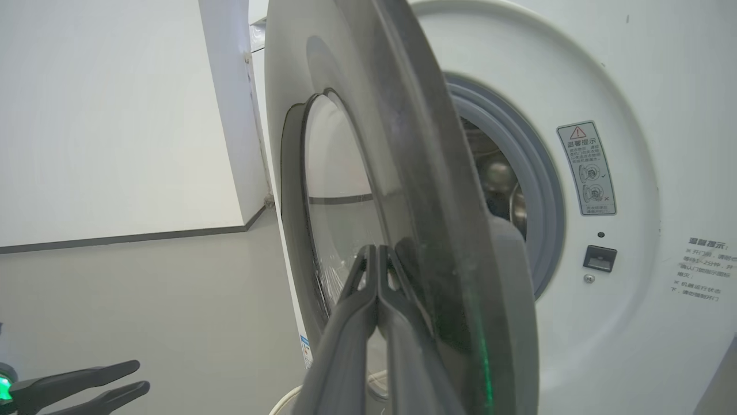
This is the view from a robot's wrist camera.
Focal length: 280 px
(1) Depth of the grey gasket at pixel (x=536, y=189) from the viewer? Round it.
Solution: Roughly 10 inches from the viewpoint.
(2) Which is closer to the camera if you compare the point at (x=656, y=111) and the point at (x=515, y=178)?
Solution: the point at (x=656, y=111)
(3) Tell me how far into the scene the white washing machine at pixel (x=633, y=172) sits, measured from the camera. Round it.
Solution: Estimated at 8 inches.
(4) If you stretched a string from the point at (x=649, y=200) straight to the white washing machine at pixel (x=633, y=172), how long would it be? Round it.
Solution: The distance is about 1 inch.
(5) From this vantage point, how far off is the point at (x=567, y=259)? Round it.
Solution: It's roughly 10 inches from the lens.
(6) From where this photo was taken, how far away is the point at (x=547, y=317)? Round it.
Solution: I'd estimate 11 inches.
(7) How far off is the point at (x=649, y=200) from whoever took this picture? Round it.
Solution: Looks like 8 inches.
